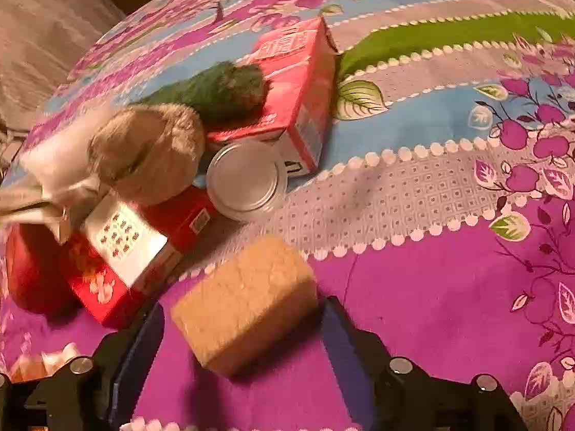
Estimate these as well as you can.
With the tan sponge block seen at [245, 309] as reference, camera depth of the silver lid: farther.
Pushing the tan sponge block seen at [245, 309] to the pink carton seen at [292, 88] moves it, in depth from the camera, farther
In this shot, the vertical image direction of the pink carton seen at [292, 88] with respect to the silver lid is up.
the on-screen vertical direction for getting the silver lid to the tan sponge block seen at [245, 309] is down
